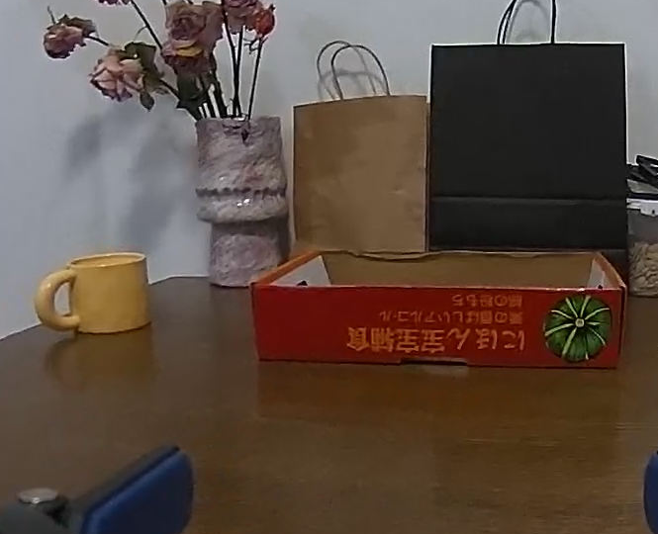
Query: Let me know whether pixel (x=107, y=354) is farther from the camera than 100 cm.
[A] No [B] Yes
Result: [A] No
